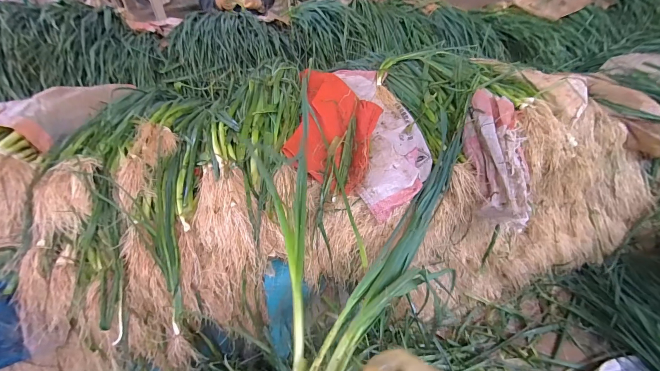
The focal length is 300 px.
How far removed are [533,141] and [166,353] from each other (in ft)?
3.024

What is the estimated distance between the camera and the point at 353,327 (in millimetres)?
442

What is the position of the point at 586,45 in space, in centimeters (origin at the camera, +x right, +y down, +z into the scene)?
(162.6, -88.9, 190.2)

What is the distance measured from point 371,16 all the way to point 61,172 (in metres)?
1.480

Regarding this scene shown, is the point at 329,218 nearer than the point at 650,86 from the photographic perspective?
Yes

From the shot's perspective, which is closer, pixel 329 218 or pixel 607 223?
pixel 329 218

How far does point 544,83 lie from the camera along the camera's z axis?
0.846m

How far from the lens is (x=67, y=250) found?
1.865ft

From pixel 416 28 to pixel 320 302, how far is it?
1521mm

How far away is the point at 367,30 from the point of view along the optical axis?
1.523 m

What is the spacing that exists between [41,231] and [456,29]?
75.36 inches

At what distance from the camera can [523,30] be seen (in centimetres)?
169.4

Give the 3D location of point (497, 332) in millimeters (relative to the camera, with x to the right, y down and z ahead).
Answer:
(492, 432, 882)

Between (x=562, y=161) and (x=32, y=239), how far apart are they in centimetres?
118.5

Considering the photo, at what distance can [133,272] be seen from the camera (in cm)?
54.7

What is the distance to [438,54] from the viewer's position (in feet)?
3.291

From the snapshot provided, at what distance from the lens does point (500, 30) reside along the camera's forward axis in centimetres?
172.8

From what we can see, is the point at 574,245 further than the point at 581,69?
No

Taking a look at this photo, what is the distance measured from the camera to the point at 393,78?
2.900 ft

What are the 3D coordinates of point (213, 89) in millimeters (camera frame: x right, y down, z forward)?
(-544, -448, 1401)

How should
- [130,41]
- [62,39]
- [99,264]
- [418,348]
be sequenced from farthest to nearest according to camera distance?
[130,41] > [62,39] > [418,348] > [99,264]

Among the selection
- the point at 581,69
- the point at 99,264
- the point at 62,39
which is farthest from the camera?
the point at 581,69

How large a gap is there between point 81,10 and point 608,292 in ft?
7.669
